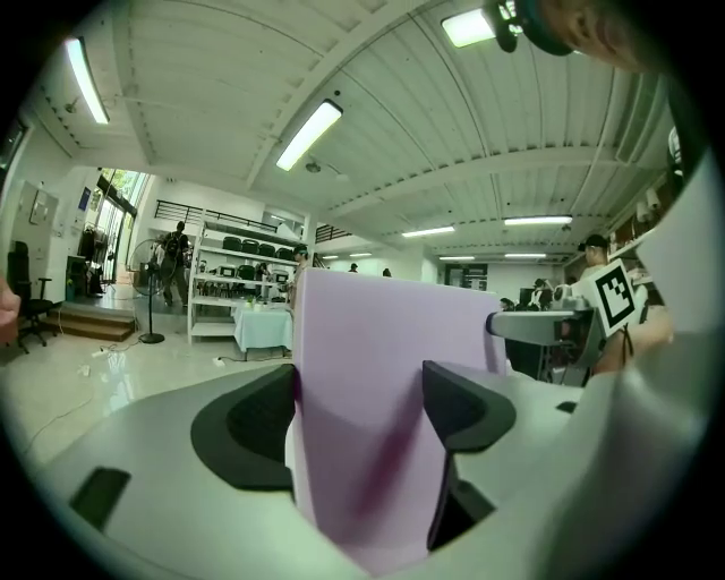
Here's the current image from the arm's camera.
(1) Taking depth into account, what's the distance between the spot at pixel (501, 161) and the spot at pixel (342, 194)?
Solution: 2.7 meters
(2) checking depth order, the spot at pixel (291, 205) or the spot at pixel (399, 216) nearer the camera?
Solution: the spot at pixel (291, 205)
(3) What distance separates the spot at pixel (435, 270) from the spot at pixel (399, 216)?
Solution: 2.3 meters
(4) I need to know: is the spot at pixel (387, 169) nearer the camera than the spot at pixel (435, 270) is? Answer yes or no.
Solution: yes
